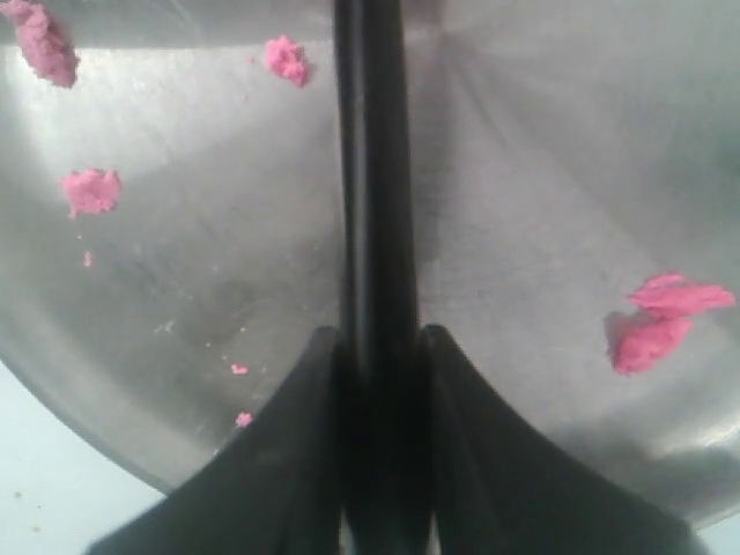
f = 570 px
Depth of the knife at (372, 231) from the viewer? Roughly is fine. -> 107 mm
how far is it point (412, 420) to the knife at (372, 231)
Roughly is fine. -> 35 mm
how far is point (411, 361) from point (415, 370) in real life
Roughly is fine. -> 2 mm
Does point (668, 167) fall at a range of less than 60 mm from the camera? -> no
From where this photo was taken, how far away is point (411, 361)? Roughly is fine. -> 106 mm
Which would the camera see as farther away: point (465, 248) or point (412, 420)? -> point (465, 248)
